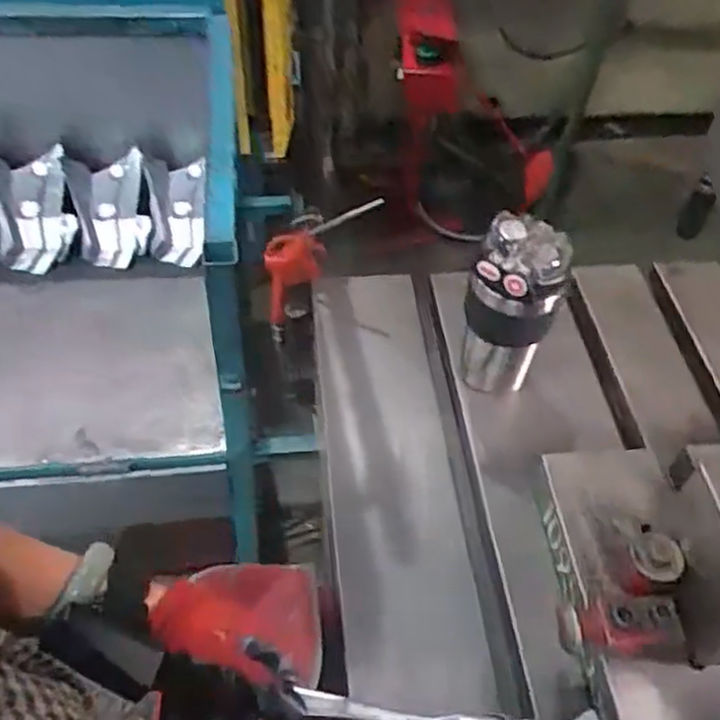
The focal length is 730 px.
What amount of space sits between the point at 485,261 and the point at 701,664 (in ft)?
1.118

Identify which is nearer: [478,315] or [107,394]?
[478,315]

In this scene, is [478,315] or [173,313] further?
[173,313]

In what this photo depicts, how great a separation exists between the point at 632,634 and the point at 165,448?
70.4 centimetres

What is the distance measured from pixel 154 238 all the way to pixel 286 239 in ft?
1.785

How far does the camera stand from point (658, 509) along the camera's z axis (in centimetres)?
60.0

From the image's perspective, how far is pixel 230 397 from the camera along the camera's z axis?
0.942 meters

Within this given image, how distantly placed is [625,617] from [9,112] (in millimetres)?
1242

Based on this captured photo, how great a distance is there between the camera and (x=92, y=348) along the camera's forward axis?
1182 mm

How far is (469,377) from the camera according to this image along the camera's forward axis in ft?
2.390

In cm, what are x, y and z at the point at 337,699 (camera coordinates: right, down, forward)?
(-1.4, 21.6, 46.3)

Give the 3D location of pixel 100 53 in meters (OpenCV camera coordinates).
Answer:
(-0.413, -0.487, 1.159)

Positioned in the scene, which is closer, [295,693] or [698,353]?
[295,693]

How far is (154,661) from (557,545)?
34.0 cm

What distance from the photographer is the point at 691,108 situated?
200.3 cm

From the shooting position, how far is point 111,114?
1221mm

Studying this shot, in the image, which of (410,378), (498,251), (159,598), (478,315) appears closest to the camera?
(159,598)

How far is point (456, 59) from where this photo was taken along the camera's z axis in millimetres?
1446

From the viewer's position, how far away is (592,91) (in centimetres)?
193.2

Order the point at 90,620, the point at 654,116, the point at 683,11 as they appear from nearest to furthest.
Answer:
the point at 90,620 → the point at 683,11 → the point at 654,116

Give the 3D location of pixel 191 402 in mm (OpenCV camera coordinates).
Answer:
(-253, 65, 1097)

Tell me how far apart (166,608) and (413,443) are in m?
0.357

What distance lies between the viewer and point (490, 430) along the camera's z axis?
726 mm
